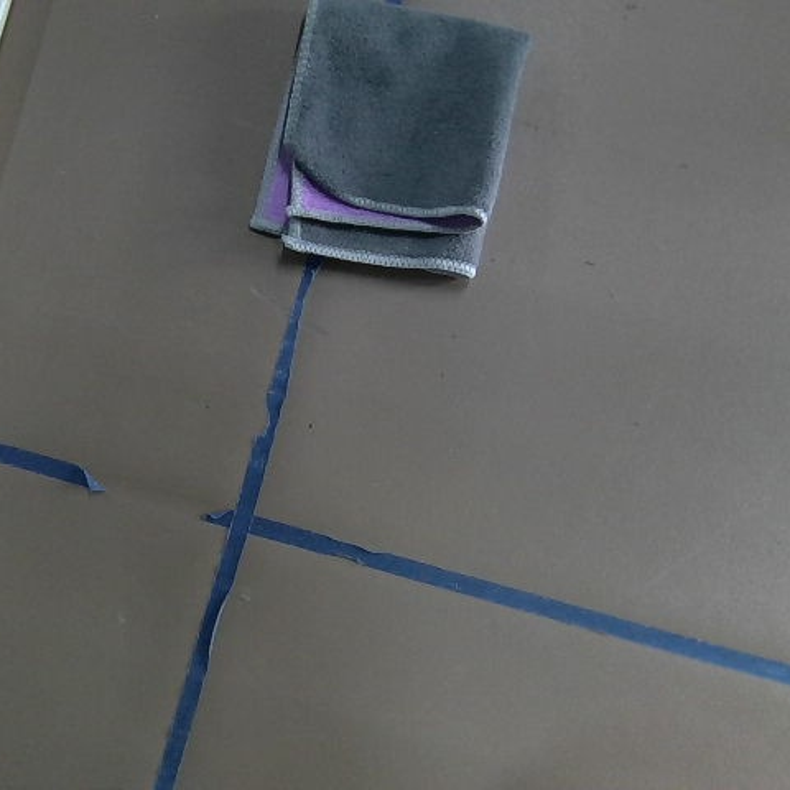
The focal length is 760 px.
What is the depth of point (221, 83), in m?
0.413
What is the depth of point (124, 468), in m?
0.397
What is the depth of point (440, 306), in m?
0.400
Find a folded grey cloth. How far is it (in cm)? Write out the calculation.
Location: (395, 140)
Opposite edges: (280, 110), (502, 165)
Size in pixels = √((502 - 280)² + (165 - 110)²) = 229 px
Actual size ≈ 11.8 cm
Distance = focal length · actual size / size in pixels = 760 · 11.8 / 229 = 39.2 cm
